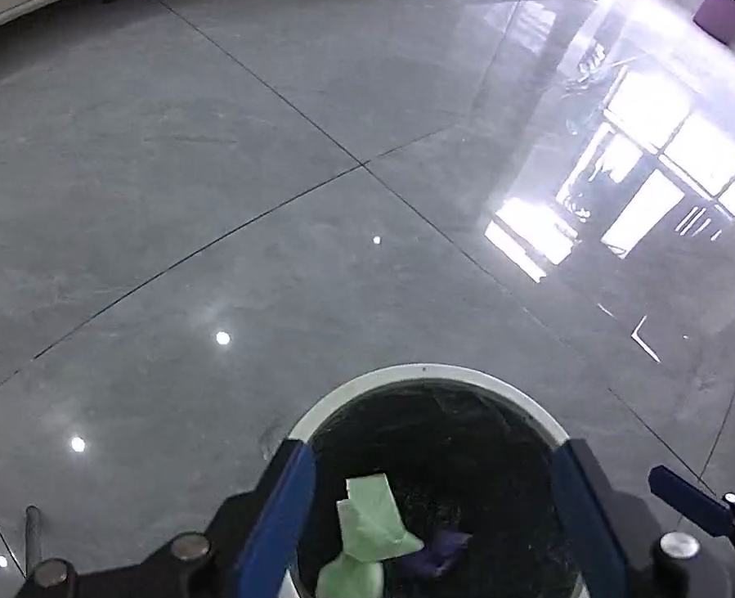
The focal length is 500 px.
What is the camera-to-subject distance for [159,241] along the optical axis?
714 mm

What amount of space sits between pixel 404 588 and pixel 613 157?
3.571ft

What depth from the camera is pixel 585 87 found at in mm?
1302

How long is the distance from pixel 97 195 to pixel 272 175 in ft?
1.00

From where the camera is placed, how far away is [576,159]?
105.3 cm

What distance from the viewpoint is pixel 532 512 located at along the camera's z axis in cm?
38.3

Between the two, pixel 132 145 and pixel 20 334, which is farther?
pixel 132 145

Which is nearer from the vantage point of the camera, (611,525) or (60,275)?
(611,525)

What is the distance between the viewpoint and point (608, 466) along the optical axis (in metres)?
0.64

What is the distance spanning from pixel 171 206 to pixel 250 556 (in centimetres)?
76.1

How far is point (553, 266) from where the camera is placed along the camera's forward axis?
841 mm

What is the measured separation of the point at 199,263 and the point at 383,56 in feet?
2.43

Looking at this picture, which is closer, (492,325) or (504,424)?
(504,424)

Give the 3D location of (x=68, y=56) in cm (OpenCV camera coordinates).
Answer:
(-73.1, -57.1, 94.1)

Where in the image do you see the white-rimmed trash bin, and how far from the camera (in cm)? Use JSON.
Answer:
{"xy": [441, 536], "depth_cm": 45.8}

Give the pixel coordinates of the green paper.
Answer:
(368, 542)

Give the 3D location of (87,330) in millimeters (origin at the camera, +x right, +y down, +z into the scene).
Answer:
(-386, 39, 612)

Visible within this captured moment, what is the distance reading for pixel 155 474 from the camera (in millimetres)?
532

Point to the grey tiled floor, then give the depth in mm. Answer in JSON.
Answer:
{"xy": [195, 223], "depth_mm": 744}

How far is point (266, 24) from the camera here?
3.690 ft
